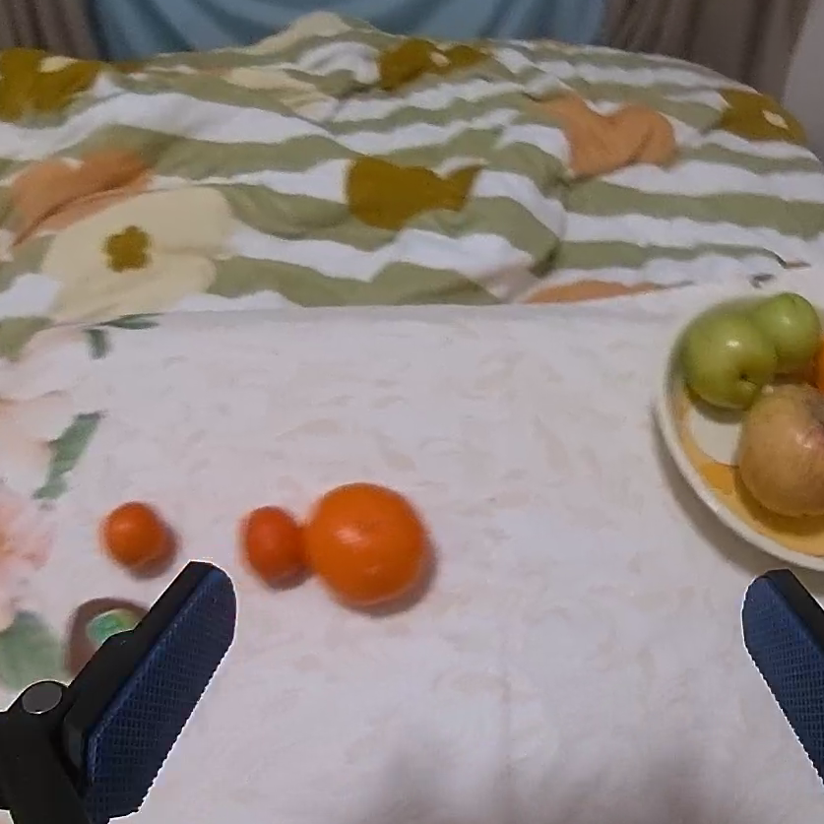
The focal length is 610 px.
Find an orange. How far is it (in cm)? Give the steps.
Pixel: (367, 542)
Endpoints: (337, 487), (394, 600)
Size in pixels = √((394 − 337)² + (600 − 487)²) = 127 px
Real size ≈ 5.8 cm
Distance from the camera = focal length × real size ÷ size in pixels = 610 × 5.8 ÷ 127 = 27.9 cm
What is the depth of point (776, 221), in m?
0.777
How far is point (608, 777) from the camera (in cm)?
23.0
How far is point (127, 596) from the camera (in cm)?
26.7
